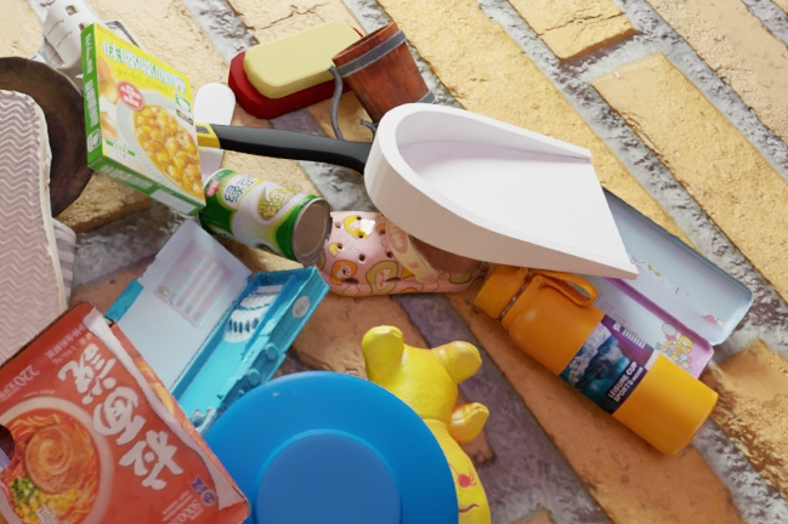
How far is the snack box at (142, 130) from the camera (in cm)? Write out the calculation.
Opposite edges: (89, 25), (195, 213)
Real span parallel to the image plane ≈ 20.9 cm
Span in the image = sqrt((195 - 89)^2 + (213 - 25)^2) = 216 px
Focal length ≈ 1110 px
Distance = focal length * real span / span in the image = 1110 * 20.9 / 216 = 107.4 cm
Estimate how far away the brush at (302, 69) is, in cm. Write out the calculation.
Opposite edges: (227, 84), (360, 38)
Real span parallel to the image plane ≈ 15.6 cm
Span in the image = sqrt((360 - 227)^2 + (84 - 38)^2) = 141 px
Distance = focal length * real span / span in the image = 1110 * 15.6 / 141 = 122.8 cm
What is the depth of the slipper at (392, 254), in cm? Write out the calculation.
Opposite edges: (321, 266), (485, 266)
Real span parallel to the image plane ≈ 16.3 cm
Span in the image = 485 - 321 = 164 px
Distance = focal length * real span / span in the image = 1110 * 16.3 / 164 = 110.3 cm
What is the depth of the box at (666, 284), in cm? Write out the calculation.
Opposite edges: (604, 192), (752, 297)
Real span parallel to the image plane ≈ 18.6 cm
Span in the image = sqrt((752 - 604)^2 + (297 - 192)^2) = 181 px
Distance = focal length * real span / span in the image = 1110 * 18.6 / 181 = 114.1 cm
